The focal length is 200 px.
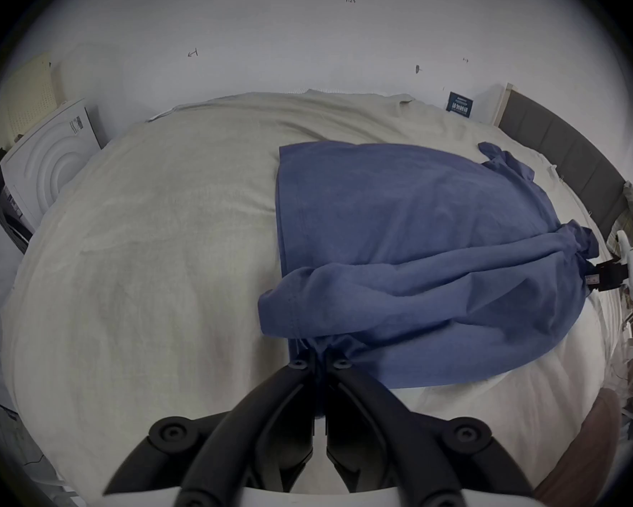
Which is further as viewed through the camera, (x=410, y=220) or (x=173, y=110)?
(x=173, y=110)

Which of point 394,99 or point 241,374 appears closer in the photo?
point 241,374

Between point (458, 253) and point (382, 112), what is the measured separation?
1.461 feet

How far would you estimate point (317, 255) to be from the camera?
0.155m

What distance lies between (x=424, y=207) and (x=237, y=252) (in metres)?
0.182

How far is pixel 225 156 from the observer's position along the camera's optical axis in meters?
0.248

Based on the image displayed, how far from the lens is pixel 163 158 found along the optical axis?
26.6cm

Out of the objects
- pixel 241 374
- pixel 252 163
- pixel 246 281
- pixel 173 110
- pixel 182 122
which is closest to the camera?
pixel 241 374

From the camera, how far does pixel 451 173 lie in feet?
0.743

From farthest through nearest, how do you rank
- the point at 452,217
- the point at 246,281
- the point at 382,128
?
the point at 382,128 > the point at 452,217 > the point at 246,281

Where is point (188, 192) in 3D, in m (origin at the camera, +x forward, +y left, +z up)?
(0.202, 0.149, 0.073)

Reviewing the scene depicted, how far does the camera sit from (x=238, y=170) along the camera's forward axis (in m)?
0.224

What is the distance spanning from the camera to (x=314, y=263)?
0.151 metres

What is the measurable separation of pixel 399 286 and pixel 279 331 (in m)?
0.090

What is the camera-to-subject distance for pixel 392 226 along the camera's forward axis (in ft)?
0.567

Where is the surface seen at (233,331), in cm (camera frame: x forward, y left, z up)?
(12.1, 5.4, -5.1)

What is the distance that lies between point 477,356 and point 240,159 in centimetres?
32.9

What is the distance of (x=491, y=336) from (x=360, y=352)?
11.6 cm

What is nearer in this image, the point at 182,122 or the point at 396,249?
the point at 396,249

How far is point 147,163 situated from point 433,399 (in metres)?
0.501

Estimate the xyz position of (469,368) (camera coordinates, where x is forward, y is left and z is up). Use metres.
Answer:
(0.108, -0.114, -0.084)

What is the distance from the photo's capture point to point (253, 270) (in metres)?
0.147

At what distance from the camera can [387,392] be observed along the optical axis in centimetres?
6.2
